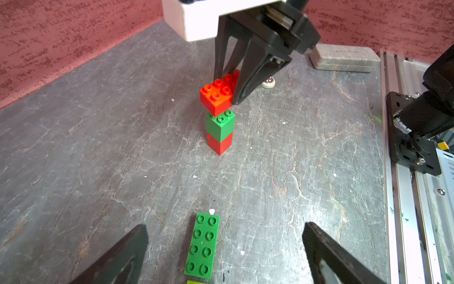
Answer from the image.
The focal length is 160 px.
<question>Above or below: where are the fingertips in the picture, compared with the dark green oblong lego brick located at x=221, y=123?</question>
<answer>below</answer>
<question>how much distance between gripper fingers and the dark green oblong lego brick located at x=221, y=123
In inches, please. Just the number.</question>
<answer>6.0</answer>
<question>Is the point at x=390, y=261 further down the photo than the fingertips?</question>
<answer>yes</answer>
